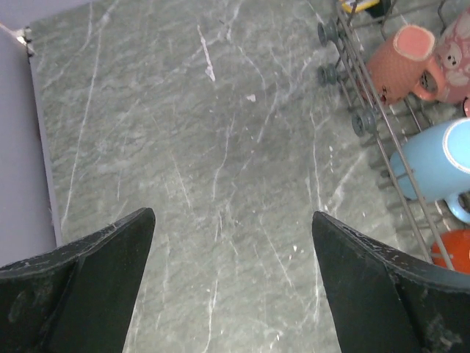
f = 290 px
(1) If the goal is alignment with the light blue mug at pixel (438, 152), is the correct sideways move for the gripper right or left?
Solution: Right.
(2) Out of reach or not: with a 50 cm straight-line reach from the fingertips, is the rack at pixel (371, 119) out of reach?
Solution: No.
(3) Will moving the gripper forward by 6 cm undershoot the light blue mug at pixel (438, 152) at the fingertips?
Solution: Yes.
